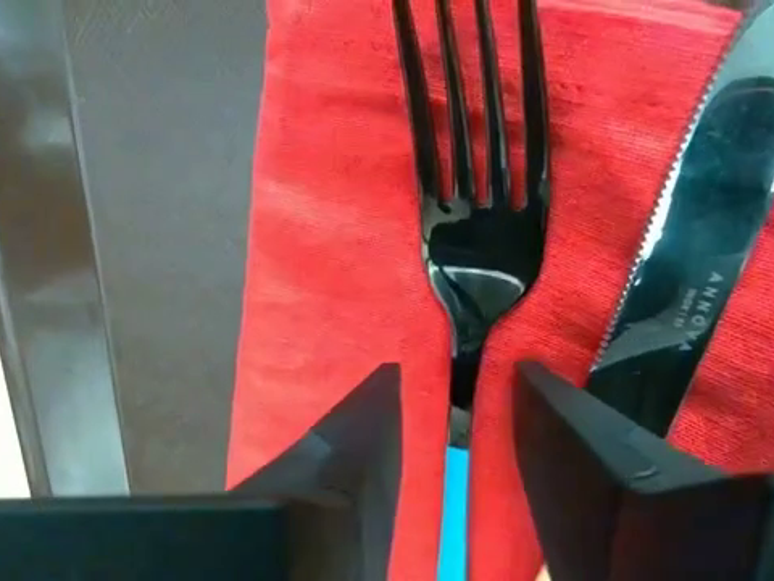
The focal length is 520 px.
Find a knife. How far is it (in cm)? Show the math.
Location: (761, 97)
Endpoints: (668, 176), (765, 219)
Size in pixels = sqrt((765 - 668)**2 + (219 - 176)**2) = 106 px
True size ~ 1.7 cm
Distance from the camera = focal length * true size / size in pixels = 520 * 1.7 / 106 = 8.3 cm
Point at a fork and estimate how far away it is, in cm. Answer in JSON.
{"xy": [482, 233], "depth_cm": 9.8}
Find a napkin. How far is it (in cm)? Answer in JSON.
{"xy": [342, 312], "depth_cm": 11.6}
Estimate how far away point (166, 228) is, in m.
0.15
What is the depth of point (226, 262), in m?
0.14
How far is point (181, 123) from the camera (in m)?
0.14
